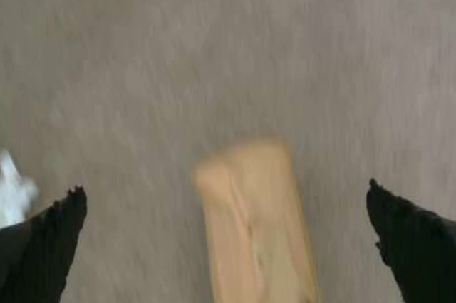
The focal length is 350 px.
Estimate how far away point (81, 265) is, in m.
0.368
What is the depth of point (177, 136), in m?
0.400
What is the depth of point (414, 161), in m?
0.396
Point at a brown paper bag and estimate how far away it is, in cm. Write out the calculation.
Pixel: (257, 237)
Opposite edges: (209, 256), (309, 238)
Size in pixels = sqrt((309 - 209)**2 + (256 - 238)**2) = 102 px
Physical size ~ 8.8 cm
Depth = focal length * physical size / size in pixels = 350 * 8.8 / 102 = 30.2 cm
